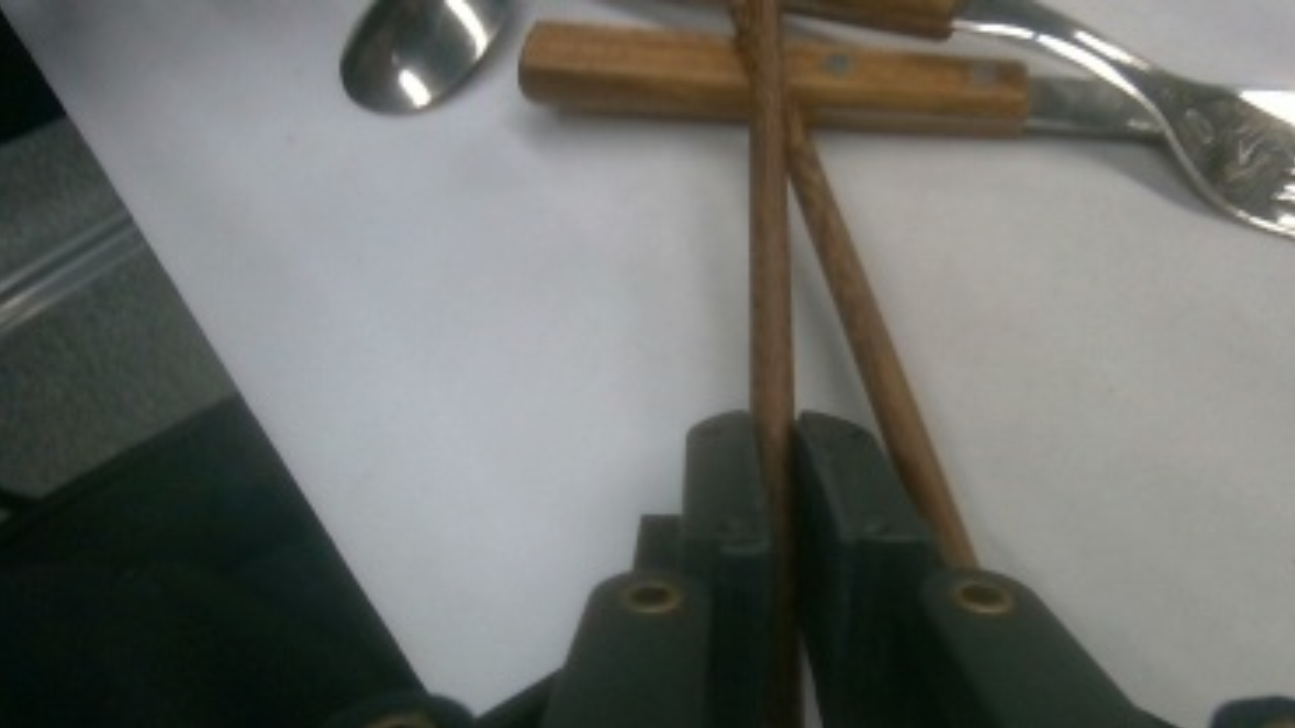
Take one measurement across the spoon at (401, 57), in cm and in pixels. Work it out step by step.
Actual size ≈ 3.3 cm
Endpoints: (344, 57), (488, 57)
Size in the image = 488 - 344 = 144 px
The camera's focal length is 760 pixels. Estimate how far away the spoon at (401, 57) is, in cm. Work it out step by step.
Depth = focal length · actual size / size in the image = 760 · 3.3 / 144 = 17.4 cm
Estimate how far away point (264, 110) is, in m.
0.169
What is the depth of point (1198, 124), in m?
0.137
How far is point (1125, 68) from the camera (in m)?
0.140
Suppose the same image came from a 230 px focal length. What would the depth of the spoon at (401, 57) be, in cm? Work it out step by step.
Depth = focal length · actual size / size in the image = 230 · 3.3 / 144 = 5.3 cm
